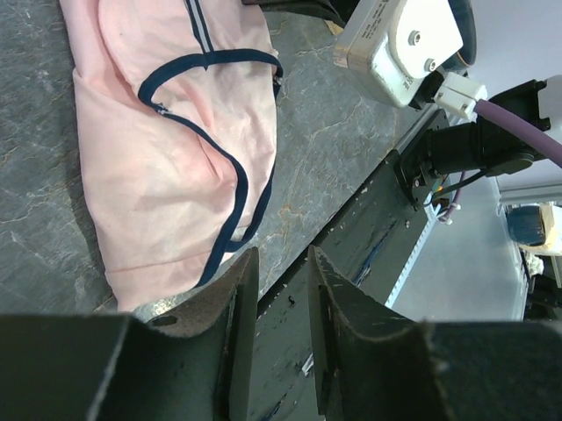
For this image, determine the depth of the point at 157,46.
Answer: It's 19.3 centimeters away.
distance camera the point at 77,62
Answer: Close to 16.8 centimeters.
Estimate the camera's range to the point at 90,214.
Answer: About 17.6 centimeters from the camera.
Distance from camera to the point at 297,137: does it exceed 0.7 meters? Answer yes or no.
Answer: no
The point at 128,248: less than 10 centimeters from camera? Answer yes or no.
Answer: no
